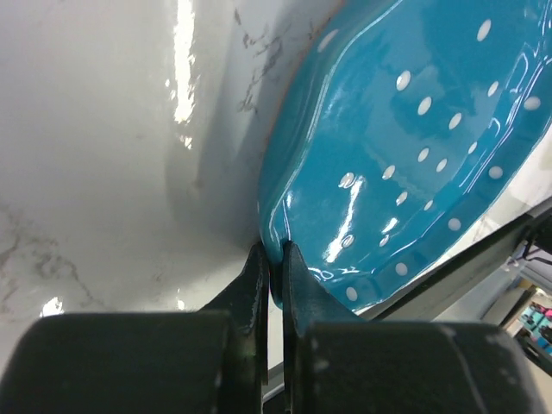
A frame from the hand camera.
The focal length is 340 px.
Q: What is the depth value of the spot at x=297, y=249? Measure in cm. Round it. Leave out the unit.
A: 13
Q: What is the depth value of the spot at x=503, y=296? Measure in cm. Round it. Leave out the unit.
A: 100
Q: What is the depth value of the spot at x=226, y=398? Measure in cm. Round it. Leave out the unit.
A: 4
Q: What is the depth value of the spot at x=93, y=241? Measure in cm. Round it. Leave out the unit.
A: 10
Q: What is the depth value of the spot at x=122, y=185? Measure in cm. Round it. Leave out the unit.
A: 10
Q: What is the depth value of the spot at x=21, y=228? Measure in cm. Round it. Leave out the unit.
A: 9
